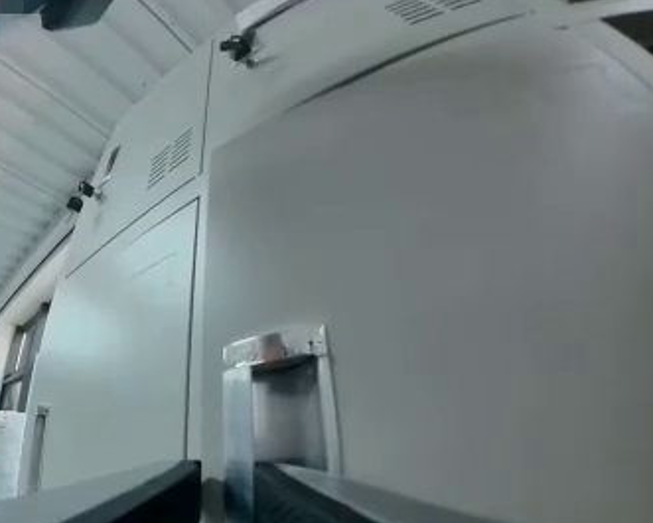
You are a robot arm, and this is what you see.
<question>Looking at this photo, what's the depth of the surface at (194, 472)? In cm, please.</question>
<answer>8 cm</answer>
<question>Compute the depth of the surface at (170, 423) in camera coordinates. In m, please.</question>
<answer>0.13 m</answer>
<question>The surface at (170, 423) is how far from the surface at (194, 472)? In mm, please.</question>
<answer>72 mm</answer>
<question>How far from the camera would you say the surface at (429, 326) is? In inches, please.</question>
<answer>5 in</answer>
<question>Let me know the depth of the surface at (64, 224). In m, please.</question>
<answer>1.66 m</answer>
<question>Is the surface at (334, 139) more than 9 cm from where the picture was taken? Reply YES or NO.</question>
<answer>YES</answer>
